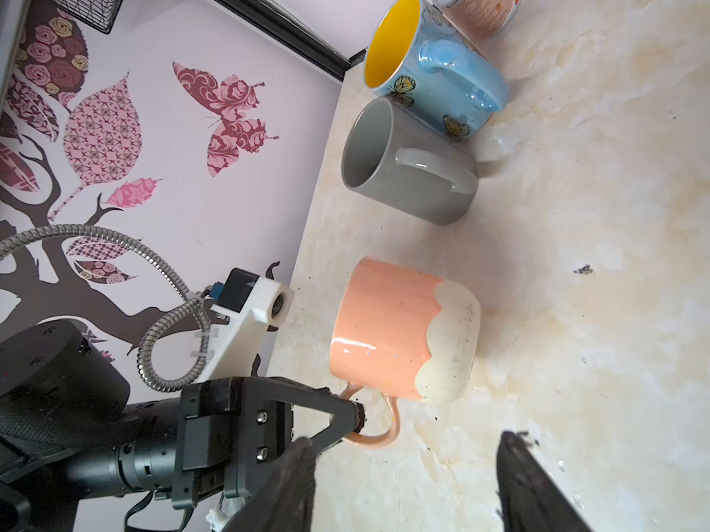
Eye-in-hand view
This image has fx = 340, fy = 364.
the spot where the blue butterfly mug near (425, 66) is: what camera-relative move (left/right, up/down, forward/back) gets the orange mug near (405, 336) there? Right by 2 cm, up by 19 cm and forward by 8 cm
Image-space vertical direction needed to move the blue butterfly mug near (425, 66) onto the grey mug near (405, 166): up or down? Down
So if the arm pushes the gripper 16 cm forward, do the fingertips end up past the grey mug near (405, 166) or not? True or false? False
